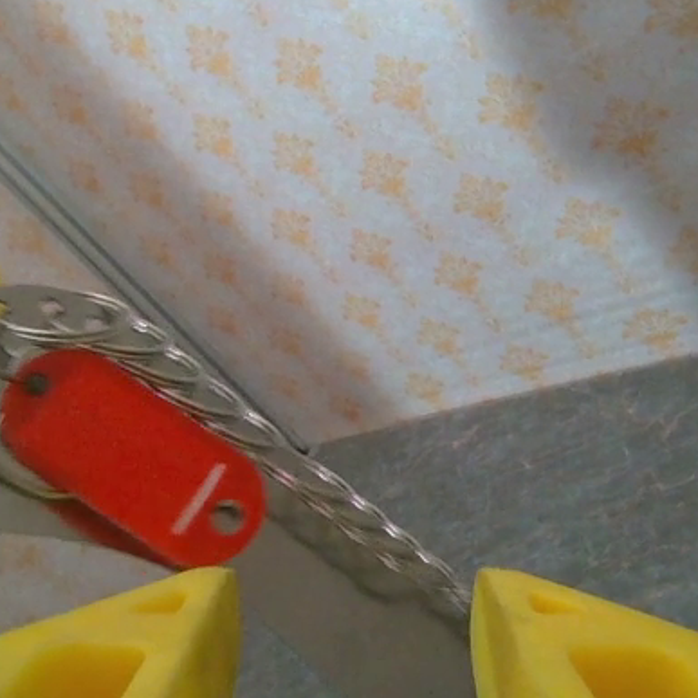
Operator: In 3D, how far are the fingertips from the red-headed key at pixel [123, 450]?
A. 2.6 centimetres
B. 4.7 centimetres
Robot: B
